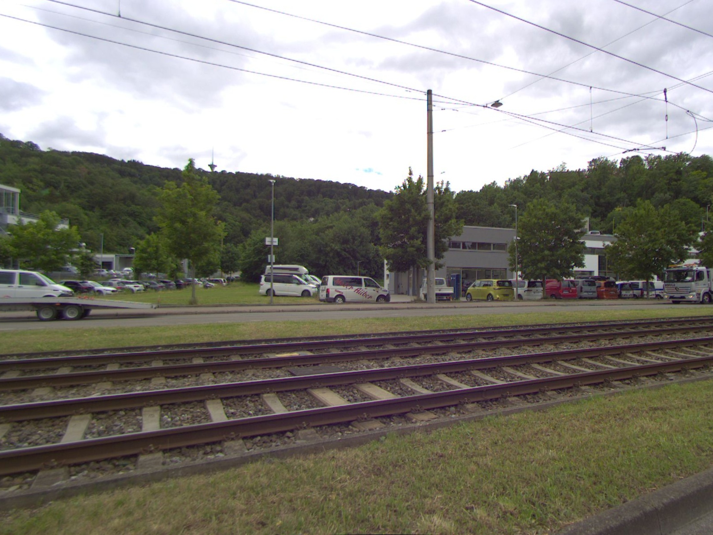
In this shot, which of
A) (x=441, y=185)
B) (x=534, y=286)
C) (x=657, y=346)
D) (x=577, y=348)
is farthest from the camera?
(x=534, y=286)

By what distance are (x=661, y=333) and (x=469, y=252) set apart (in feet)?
113

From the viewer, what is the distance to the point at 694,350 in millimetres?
8785

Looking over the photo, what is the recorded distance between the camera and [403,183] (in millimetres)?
28567

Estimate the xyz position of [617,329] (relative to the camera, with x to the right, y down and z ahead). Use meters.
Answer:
(6.85, 1.55, 11.07)

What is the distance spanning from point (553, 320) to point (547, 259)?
19418mm

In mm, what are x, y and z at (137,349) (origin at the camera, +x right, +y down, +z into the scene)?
(-4069, 1476, 8465)

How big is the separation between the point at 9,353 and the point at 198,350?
2980 mm

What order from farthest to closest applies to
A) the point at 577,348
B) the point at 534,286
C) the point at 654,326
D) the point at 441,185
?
1. the point at 534,286
2. the point at 441,185
3. the point at 654,326
4. the point at 577,348

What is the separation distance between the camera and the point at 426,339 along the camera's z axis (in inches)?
405

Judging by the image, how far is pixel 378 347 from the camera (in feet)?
26.9

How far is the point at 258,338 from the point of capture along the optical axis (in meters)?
9.48

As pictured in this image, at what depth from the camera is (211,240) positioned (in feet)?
75.8

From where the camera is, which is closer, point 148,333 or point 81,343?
point 81,343

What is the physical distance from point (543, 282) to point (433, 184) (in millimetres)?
15714

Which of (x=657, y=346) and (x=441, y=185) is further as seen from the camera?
(x=441, y=185)

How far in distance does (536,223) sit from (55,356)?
30648mm

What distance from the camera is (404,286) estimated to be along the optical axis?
181ft

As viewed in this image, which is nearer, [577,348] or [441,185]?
[577,348]

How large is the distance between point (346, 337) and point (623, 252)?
37.7 metres

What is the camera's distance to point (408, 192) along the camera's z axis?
89.5 feet

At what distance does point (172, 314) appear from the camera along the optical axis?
54.5ft

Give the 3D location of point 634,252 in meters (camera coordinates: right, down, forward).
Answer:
(24.67, -1.29, 37.40)
